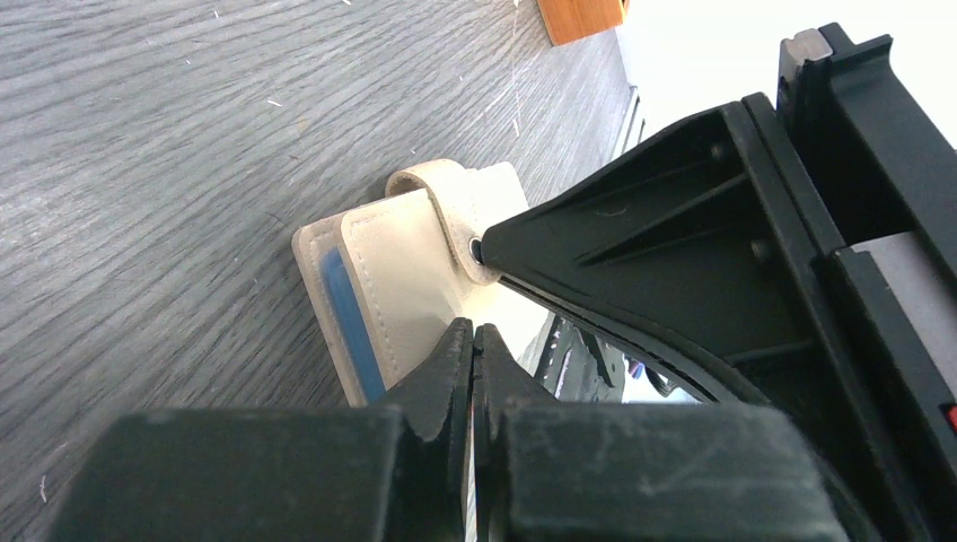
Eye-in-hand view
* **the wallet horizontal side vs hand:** Left
